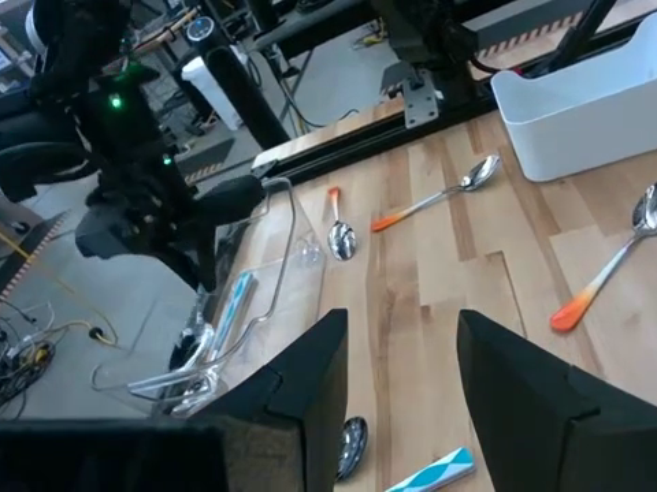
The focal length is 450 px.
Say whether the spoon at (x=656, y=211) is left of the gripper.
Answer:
No.
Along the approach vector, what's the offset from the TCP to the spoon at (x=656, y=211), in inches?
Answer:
10.4 in.
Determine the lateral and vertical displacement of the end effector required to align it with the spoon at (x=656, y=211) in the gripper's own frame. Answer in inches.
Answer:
Right: 9.3 in, then down: 1.6 in.
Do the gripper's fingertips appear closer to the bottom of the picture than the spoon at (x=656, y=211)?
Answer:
Yes.
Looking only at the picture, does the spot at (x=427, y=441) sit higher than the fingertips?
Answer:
No.
